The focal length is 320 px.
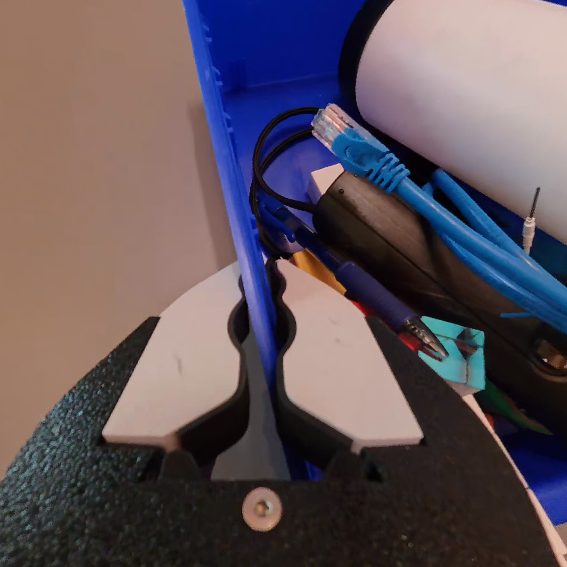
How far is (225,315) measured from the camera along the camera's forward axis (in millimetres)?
93

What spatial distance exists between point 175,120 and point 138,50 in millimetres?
63

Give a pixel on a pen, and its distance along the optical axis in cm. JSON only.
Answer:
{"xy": [374, 292], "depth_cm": 13.4}

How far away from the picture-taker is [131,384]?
71mm

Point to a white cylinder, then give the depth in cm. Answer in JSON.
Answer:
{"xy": [501, 107], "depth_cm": 14.1}

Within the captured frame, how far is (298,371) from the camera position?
77mm

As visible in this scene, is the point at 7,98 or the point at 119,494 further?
the point at 7,98

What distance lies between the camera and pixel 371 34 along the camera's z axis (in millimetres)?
167

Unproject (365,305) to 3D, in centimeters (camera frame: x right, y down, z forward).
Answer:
(3.4, 0.9, 13.7)

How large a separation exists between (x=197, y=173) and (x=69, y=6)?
0.162 meters

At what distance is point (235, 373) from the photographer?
7.5cm

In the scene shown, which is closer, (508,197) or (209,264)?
(508,197)

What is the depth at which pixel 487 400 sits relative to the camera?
15.2 centimetres

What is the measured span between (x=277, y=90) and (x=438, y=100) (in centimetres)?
11.3

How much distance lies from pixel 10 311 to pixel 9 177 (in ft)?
0.288

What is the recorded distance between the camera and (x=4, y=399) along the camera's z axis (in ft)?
0.554

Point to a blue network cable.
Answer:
[419,197]

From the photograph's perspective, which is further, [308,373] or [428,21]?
[428,21]

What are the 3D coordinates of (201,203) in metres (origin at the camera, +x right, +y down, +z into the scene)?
(-0.054, -0.052, 0.207)

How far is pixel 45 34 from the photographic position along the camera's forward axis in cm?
22.1

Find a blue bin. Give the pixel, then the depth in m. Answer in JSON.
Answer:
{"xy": [254, 74], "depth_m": 0.216}
